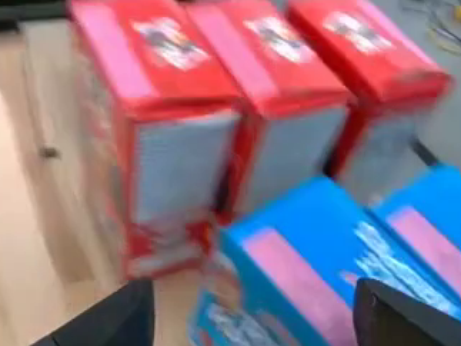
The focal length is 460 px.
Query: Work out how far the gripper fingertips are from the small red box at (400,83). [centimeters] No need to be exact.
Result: 12 cm
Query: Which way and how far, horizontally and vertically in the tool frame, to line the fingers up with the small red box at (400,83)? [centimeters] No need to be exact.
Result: right by 6 cm / up by 4 cm
